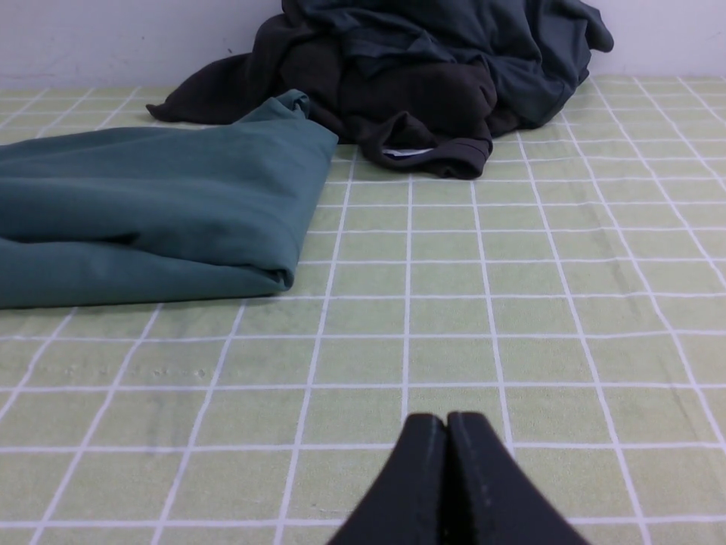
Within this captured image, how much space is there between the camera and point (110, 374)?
0.368 m

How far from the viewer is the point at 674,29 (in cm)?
74.2

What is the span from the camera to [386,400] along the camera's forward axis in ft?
1.112

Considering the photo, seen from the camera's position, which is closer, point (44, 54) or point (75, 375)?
point (75, 375)

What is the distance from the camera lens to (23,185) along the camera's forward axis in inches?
17.52

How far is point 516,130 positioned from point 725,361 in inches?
13.67

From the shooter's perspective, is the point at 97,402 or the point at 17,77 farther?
the point at 17,77

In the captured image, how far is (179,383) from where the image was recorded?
1.177 feet

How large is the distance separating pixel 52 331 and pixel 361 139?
1.039ft

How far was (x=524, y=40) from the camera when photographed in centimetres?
65.3

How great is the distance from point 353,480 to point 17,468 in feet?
0.491

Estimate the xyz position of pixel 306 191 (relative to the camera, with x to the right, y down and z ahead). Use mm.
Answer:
(-41, -60, 515)

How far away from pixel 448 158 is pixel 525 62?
166 mm

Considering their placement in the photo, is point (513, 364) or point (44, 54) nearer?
point (513, 364)

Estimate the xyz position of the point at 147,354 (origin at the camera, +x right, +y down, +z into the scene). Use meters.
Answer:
(-0.115, 0.044, 0.380)

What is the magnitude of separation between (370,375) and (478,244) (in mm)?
156

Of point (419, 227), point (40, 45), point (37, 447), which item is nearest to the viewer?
point (37, 447)

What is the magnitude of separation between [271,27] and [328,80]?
77 mm

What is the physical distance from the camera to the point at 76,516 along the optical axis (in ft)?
0.967

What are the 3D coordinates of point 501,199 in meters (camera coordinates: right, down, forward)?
(0.107, -0.057, 0.525)

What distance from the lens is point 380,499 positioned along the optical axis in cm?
8.6

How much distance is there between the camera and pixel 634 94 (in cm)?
71.3

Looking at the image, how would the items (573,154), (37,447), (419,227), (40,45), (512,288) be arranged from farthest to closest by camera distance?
(40,45)
(573,154)
(419,227)
(512,288)
(37,447)
